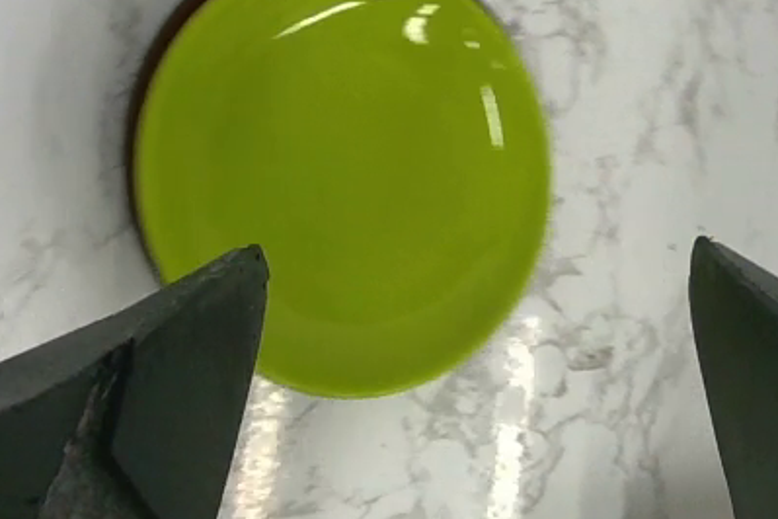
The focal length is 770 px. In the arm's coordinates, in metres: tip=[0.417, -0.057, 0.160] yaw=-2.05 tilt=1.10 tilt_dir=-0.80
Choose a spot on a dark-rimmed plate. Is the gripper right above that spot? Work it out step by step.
Dark-rimmed plate: pixel (160, 69)
Where the gripper would land: (268, 265)
Error right in the picture: about -0.043 m
Error up in the picture: about 0.057 m
Picture right, in the arm's axes = (cos(yaw), sin(yaw)) = (cos(-2.05), sin(-2.05)) = (-0.461, -0.887)
Picture up, in the arm's axes = (-sin(yaw), cos(yaw)) = (0.887, -0.461)
Move = error right * picture right + error up * picture up = -0.043 * (-0.461, -0.887) + 0.057 * (0.887, -0.461) = (0.070, 0.012) m
Goal = tip + move = (0.417, -0.057) + (0.070, 0.012) = (0.487, -0.045) m
Distance to move = sqrt(0.070^2 + 0.012^2) = 0.071 m
Lined up (within 0.02 m)? 0.071 >= 0.02, so no
